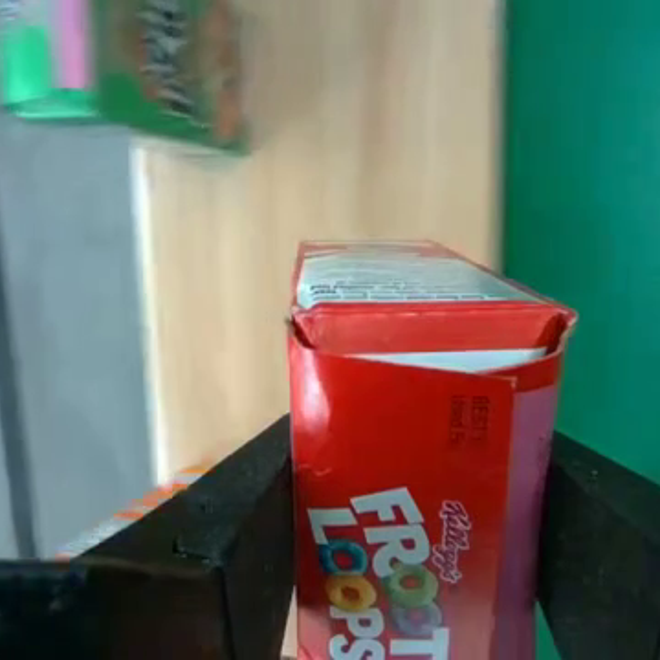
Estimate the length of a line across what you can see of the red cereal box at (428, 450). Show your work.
True size ≈ 3.4 cm
Edges: (294, 450), (549, 450)
Size in pixels = 549 - 294 = 255 px
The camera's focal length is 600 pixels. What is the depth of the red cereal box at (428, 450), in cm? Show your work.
Distance = focal length · true size / size in pixels = 600 · 3.4 / 255 = 8.0 cm
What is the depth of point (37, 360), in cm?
146.8
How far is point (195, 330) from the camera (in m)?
0.348
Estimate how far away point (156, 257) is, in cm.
34.8
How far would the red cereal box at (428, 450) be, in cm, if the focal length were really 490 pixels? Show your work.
Distance = focal length · true size / size in pixels = 490 · 3.4 / 255 = 6.5 cm
